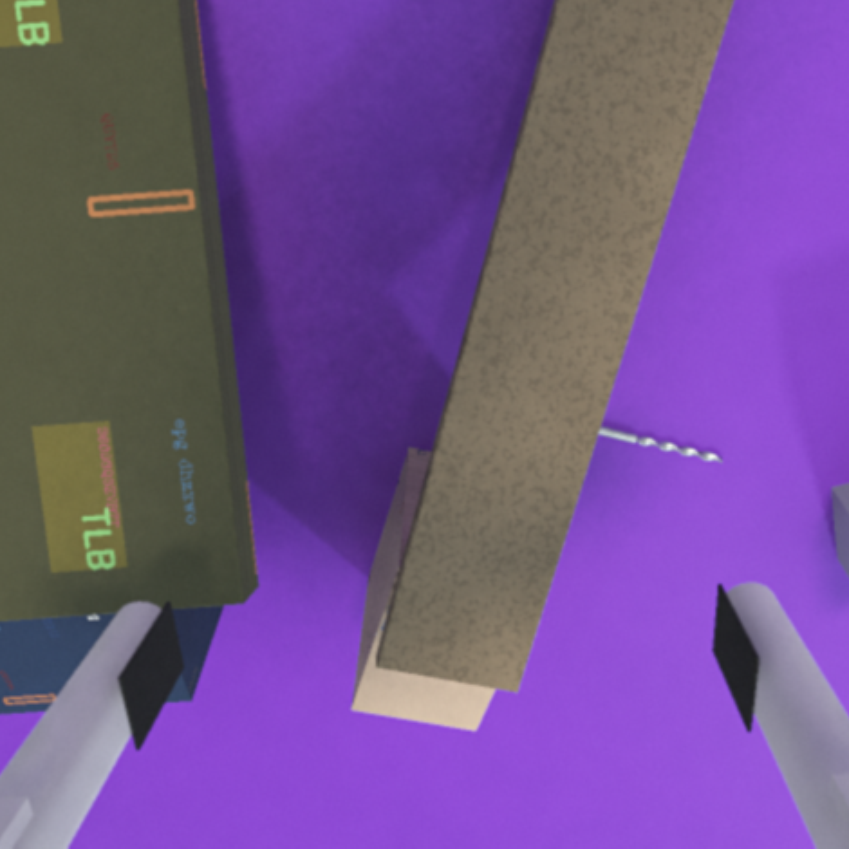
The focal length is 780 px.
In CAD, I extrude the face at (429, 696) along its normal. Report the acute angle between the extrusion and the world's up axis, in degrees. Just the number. 0
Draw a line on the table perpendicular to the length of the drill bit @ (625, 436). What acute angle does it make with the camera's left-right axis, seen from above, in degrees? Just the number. 78
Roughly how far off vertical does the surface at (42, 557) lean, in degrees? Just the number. 64
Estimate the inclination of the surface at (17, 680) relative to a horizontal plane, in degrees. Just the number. 0
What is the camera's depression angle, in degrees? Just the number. 57
